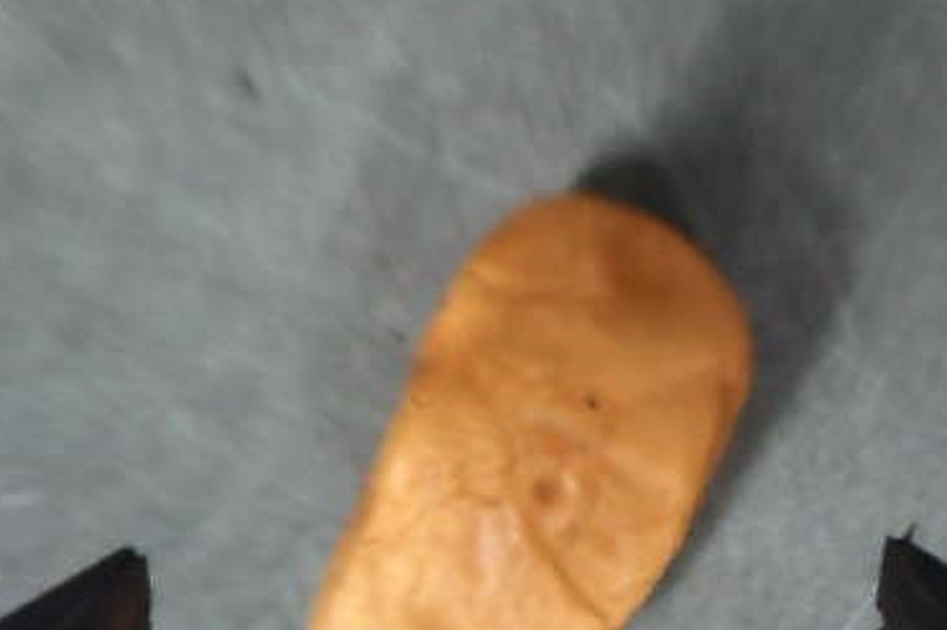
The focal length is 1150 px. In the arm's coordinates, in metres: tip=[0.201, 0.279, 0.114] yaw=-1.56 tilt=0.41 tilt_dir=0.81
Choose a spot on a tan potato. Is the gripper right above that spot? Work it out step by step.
Tan potato: pixel (575, 394)
Where the gripper would land: (608, 490)
Offset right in the picture ≈ -0.005 m
Offset up in the picture ≈ 0.013 m
Picture right, in the arm's axes = (cos(yaw), sin(yaw)) = (cos(-1.56), sin(-1.56)) = (0.011, -1.000)
Picture up, in the arm's axes = (-sin(yaw), cos(yaw)) = (1.000, 0.011)
Move = offset right × picture right + offset up × picture up = -0.005 × (0.011, -1.000) + 0.013 × (1.000, 0.011) = (0.013, 0.005) m
New position = tip + move = (0.201, 0.279) + (0.013, 0.005) = (0.214, 0.284) m
Length of the move = √(0.013² + 0.005²) = 0.014 m
Lined up (within 0.02 m)? 0.014 < 0.02, so yes
